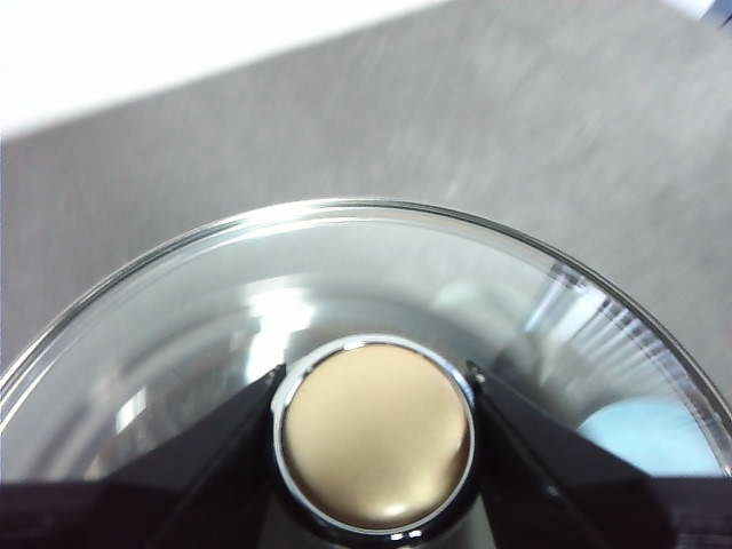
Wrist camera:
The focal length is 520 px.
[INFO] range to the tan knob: 10 cm
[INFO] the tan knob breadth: 3 cm
